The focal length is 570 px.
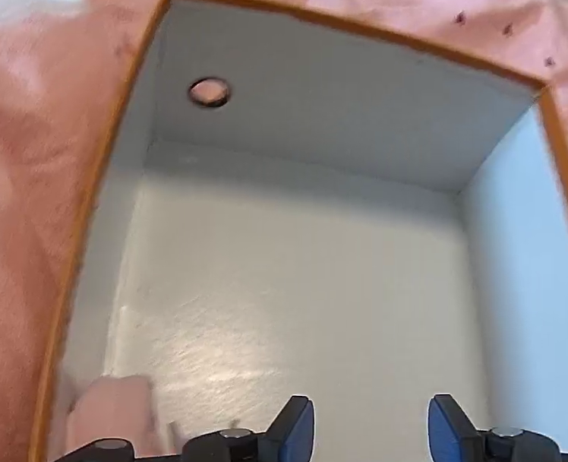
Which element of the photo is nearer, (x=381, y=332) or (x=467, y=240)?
(x=381, y=332)

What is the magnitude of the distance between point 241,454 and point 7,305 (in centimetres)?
12.3

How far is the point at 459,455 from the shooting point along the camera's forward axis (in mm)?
99

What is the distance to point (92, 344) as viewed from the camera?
219 mm

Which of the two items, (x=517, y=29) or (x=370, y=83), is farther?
(x=517, y=29)

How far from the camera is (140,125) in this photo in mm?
273

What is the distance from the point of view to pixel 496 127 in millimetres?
317

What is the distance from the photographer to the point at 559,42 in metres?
0.559

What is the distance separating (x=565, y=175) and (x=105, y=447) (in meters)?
0.254

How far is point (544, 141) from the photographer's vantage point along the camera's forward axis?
28.6cm

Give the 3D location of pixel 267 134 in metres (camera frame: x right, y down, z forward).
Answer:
(-0.011, -0.058, 0.338)

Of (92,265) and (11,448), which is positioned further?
(92,265)

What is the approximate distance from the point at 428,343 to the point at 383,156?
11.9 cm

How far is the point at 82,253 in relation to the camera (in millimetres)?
182

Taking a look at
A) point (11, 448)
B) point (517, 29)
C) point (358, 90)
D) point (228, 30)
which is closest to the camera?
point (11, 448)

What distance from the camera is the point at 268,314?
29.8 centimetres

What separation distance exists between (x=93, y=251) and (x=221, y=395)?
4.17 inches

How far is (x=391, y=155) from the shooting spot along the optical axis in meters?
0.348

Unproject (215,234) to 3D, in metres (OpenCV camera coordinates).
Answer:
(-0.039, 0.002, 0.317)

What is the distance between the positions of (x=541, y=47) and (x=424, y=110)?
0.337 metres

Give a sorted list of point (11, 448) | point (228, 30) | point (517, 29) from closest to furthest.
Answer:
point (11, 448) → point (228, 30) → point (517, 29)

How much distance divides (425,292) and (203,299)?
0.432ft

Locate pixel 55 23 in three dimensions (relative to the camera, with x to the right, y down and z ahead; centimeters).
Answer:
(-12.5, -11.0, 27.0)
